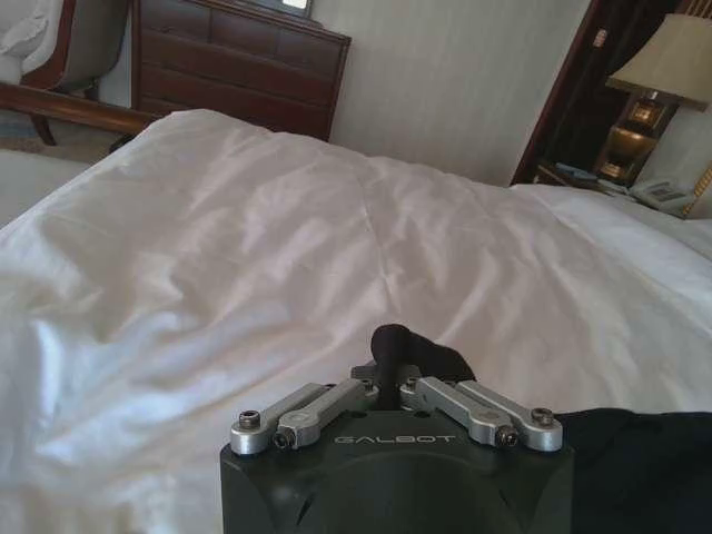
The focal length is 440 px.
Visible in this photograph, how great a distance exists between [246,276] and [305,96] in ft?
7.258

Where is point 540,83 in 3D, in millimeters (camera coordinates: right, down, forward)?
(1306, -1354, 3096)

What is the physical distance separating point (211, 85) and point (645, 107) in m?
2.190

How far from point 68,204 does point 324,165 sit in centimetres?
57.6

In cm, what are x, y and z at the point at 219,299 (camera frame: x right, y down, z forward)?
(-15.7, 3.0, 50.1)

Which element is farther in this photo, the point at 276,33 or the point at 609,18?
the point at 609,18

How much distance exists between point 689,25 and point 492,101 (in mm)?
1414

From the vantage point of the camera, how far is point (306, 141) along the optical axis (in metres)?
1.166

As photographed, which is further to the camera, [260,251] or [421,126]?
[421,126]

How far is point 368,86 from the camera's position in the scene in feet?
9.738

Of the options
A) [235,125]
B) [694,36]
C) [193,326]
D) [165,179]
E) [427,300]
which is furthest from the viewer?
[694,36]

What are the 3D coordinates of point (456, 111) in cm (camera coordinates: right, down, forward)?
(71.5, -116.2, 312.7)

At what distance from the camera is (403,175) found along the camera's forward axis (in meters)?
1.165

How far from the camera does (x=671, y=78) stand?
1.813 metres

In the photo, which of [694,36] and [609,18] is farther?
[609,18]

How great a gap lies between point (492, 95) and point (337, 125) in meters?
1.122

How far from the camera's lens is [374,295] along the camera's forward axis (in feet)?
1.938

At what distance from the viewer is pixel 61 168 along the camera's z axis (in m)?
1.087

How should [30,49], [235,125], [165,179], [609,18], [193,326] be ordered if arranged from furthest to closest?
[609,18] → [30,49] → [235,125] → [165,179] → [193,326]

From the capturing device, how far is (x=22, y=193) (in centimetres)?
93.9

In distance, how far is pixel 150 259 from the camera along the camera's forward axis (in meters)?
0.527

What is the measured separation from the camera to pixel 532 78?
306.8cm

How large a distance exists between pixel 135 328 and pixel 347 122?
113.56 inches
